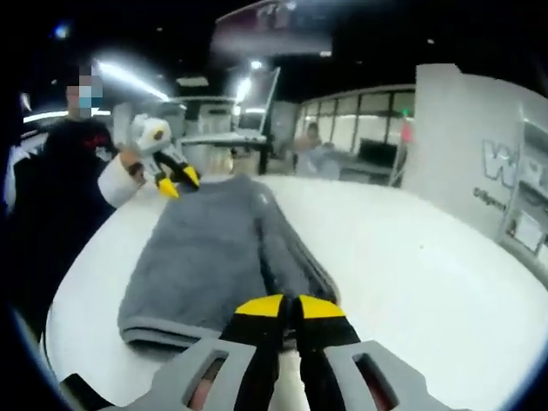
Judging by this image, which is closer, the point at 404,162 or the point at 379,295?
the point at 379,295

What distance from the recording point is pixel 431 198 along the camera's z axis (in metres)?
1.849

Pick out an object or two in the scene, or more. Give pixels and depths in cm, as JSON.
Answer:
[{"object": "table", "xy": [413, 282], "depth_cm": 18.9}]

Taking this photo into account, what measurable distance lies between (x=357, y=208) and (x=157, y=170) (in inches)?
18.99

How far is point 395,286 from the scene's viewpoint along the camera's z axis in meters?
0.185

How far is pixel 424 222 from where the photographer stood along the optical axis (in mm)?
425

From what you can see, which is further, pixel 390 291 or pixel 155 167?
pixel 155 167

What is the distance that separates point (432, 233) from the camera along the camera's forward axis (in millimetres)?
354

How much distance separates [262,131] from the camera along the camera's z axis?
54.5 centimetres

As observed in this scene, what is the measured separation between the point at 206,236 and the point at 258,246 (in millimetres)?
63

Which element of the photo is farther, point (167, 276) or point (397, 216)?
point (397, 216)

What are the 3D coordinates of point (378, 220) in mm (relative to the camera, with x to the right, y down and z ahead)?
(252, 34, 393)

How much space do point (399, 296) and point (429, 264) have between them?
0.134 meters

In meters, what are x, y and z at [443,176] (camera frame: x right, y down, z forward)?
(2.229, -0.415, 1.655)

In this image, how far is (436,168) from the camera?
173.4 centimetres

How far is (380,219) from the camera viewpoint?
39.9cm

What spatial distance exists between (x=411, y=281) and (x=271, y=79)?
25.29 inches

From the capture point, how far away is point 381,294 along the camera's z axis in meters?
0.172
